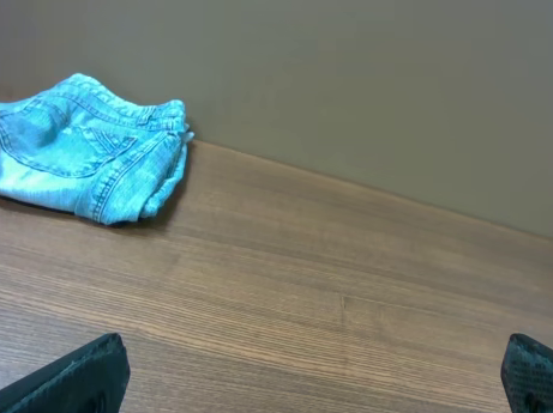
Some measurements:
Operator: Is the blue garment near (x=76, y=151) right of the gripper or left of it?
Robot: It's left for the blue garment near (x=76, y=151).
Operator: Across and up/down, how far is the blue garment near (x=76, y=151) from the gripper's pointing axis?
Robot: It's 26.3 centimeters left and 4.9 centimeters down.
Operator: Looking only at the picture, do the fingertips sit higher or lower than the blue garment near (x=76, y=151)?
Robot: The fingertips are lower in the picture.
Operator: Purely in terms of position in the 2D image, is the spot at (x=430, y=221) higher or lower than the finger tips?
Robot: In the 2D image, the spot at (x=430, y=221) appears higher than the finger tips.
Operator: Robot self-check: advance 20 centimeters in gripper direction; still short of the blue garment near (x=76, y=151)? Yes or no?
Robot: Yes
